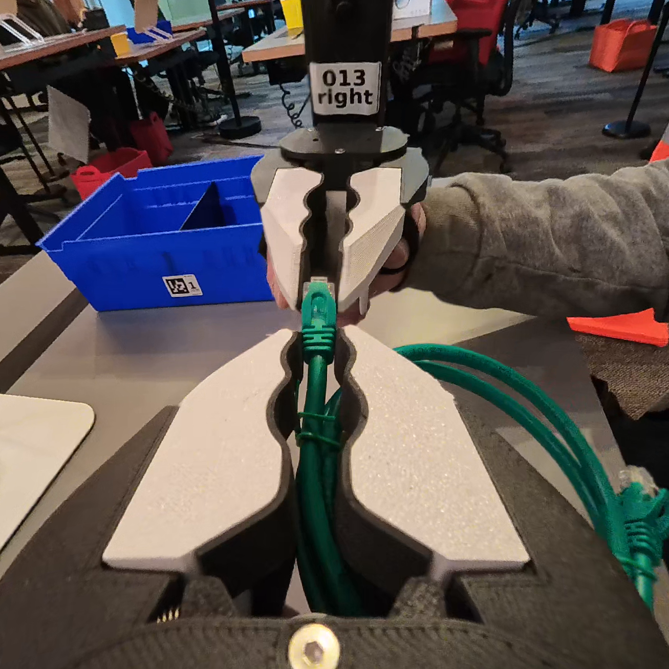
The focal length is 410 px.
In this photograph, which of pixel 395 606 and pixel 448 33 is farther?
pixel 448 33

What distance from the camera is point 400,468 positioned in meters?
0.08

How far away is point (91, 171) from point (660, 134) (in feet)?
10.92

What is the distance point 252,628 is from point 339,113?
271mm

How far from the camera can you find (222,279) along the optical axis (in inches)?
18.64

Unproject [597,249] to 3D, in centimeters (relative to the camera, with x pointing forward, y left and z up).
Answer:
(34.2, -20.7, 6.4)

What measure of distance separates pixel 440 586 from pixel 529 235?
12.95 inches

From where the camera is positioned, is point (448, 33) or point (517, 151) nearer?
point (448, 33)

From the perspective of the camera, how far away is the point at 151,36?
315.8 centimetres

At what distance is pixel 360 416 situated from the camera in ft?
0.30

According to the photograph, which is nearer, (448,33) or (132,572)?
(132,572)

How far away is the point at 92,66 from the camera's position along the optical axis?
237.6 centimetres

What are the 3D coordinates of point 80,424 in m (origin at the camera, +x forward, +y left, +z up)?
(0.371, 0.240, -0.087)

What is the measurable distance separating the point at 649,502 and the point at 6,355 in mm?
597

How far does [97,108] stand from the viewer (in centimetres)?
291.8

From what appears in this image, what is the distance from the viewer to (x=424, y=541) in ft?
0.21

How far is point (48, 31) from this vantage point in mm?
2513
